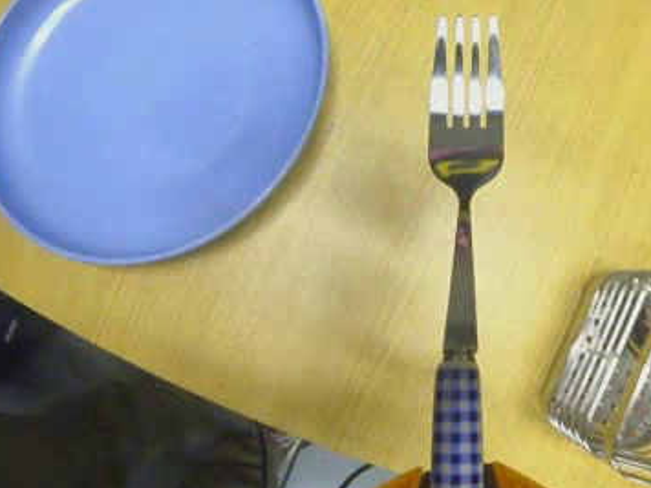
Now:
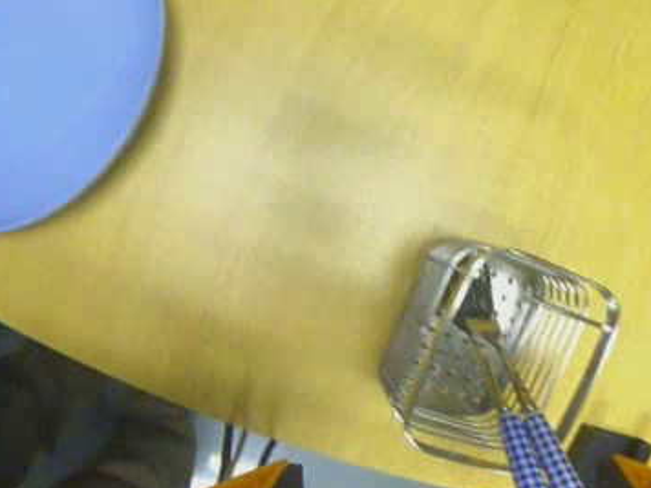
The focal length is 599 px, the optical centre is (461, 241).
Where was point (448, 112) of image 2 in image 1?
[606, 144]
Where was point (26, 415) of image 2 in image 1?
[97, 457]
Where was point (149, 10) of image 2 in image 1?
[305, 31]
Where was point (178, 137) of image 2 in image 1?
[335, 166]
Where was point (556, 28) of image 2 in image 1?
out of view
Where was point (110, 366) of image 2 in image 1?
[253, 405]
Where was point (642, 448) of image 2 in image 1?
out of view
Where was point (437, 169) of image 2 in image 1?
[599, 201]
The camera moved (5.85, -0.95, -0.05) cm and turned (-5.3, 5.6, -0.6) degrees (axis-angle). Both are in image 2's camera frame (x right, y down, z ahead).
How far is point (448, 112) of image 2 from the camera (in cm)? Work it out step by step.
In image 1: (606, 144)
Lens distortion: too large to triangulate
Estimated depth: about 33.3 cm
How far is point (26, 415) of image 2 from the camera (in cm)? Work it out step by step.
In image 1: (97, 457)
Lens distortion: too large to triangulate
Estimated depth: about 58.3 cm
